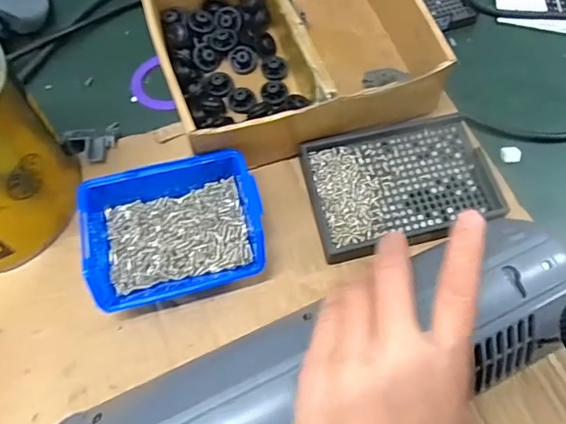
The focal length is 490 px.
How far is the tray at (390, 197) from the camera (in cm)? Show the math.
Endpoints: (312, 206), (487, 163)
Physical size ~ 13.8 cm
Size in pixels = sqrt((487 - 312)**2 + (206 - 163)**2) = 180 px
Depth = focal length * physical size / size in pixels = 490 * 13.8 / 180 = 37.6 cm
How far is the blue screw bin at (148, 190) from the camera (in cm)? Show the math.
Endpoints: (81, 250), (262, 208)
Physical size ~ 12.7 cm
Size in pixels = sqrt((262 - 81)**2 + (250 - 208)**2) = 186 px
Depth = focal length * physical size / size in pixels = 490 * 12.7 / 186 = 33.5 cm
